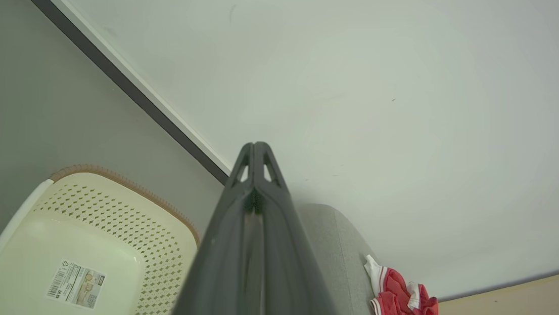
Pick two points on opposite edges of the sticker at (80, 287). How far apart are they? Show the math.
Real size ~ 7.7 cm
Opposite edges: (53, 277), (99, 294)
Size in pixels = sqrt((99 - 53)**2 + (294 - 277)**2) = 49 px
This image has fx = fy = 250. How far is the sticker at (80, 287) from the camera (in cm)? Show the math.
Depth = focal length * real size / size in pixels = 250 * 7.7 / 49 = 39.3 cm
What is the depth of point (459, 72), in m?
0.550
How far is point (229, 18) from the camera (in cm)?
50.9
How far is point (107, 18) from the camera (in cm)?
52.0
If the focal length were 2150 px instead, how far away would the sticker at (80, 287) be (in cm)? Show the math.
Depth = focal length * real size / size in pixels = 2150 * 7.7 / 49 = 337.9 cm
